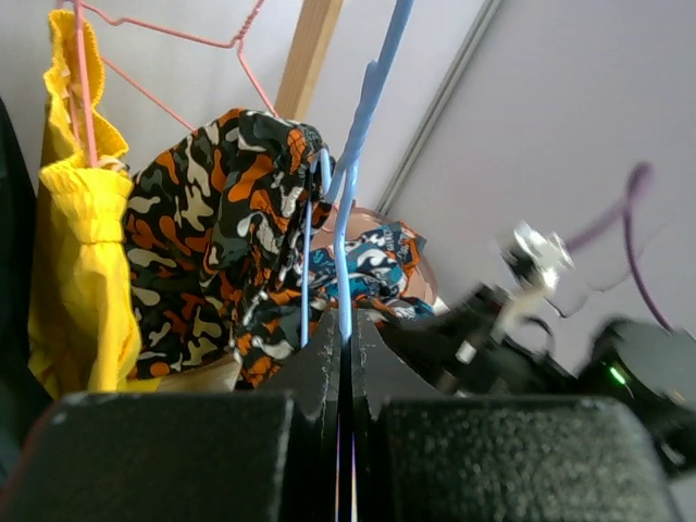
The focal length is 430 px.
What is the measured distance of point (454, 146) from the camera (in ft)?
3.380

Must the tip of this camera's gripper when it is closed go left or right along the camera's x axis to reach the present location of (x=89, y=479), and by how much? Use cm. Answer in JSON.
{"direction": "left", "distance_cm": 1.7}

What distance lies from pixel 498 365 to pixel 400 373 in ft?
0.744

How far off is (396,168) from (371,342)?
3.553 ft

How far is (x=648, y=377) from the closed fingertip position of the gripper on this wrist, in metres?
0.185

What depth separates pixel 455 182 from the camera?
104.4 cm

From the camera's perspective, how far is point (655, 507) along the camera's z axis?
0.028 m

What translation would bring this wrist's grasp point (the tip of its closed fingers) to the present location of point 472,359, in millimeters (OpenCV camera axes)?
(88, 49, 143)

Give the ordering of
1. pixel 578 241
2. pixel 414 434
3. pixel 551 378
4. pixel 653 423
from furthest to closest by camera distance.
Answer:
pixel 578 241 > pixel 551 378 > pixel 653 423 > pixel 414 434

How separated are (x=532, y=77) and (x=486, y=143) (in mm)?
160

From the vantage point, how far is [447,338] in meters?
0.302

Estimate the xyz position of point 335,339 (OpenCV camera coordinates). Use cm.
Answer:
(-0.3, 1.9, 10.7)

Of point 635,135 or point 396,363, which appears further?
point 635,135

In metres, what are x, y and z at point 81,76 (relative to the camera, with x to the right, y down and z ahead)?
(-0.257, -0.180, 0.402)

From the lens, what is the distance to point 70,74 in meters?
0.399

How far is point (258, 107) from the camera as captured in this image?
0.773 metres

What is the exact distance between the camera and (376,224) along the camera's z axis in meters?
1.020

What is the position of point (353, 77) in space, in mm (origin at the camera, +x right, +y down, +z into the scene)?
(11, -374, 843)

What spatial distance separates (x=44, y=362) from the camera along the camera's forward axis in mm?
469

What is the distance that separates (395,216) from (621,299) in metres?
0.609

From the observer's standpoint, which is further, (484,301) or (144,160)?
(144,160)

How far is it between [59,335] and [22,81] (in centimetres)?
35.3

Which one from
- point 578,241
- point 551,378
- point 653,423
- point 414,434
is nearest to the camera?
point 414,434

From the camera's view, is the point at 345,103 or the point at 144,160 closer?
the point at 144,160

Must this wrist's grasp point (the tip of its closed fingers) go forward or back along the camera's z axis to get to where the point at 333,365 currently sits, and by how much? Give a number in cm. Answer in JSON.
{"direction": "back", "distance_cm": 5.8}

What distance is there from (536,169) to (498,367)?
0.717 metres

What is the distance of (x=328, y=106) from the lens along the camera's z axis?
863mm
